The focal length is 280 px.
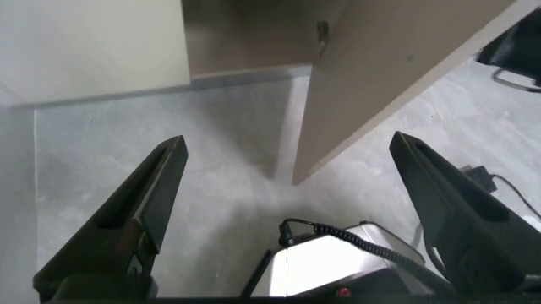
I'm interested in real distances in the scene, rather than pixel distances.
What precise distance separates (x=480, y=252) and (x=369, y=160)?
2.921 feet

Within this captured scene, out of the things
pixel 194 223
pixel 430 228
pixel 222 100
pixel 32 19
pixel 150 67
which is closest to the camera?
pixel 430 228

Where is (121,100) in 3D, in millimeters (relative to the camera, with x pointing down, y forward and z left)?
(-167, 820, 449)

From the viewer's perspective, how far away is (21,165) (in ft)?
2.179

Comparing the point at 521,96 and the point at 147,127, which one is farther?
the point at 521,96

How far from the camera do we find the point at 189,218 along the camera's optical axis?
0.760 metres

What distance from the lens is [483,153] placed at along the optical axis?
1.028m

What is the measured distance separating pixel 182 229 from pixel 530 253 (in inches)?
30.18

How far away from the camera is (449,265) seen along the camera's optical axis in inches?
3.34

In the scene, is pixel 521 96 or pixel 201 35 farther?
pixel 521 96

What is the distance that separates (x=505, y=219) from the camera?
3.01 inches

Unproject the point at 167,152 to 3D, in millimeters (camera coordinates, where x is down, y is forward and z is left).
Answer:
(-2, 108, 40)

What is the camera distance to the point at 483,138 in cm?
105.2

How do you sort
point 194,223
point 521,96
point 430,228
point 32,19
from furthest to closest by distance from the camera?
point 521,96
point 194,223
point 32,19
point 430,228

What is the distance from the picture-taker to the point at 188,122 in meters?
0.849

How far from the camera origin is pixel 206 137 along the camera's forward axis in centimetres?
84.8

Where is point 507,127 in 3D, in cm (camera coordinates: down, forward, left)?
(-11.9, 109.6, -97.2)

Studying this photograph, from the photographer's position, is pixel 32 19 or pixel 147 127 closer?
pixel 32 19

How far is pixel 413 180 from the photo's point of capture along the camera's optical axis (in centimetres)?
10.2

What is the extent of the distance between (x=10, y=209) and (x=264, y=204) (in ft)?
1.978

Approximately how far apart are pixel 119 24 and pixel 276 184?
558 millimetres

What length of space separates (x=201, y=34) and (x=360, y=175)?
660mm

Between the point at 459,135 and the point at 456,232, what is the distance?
3.815 feet
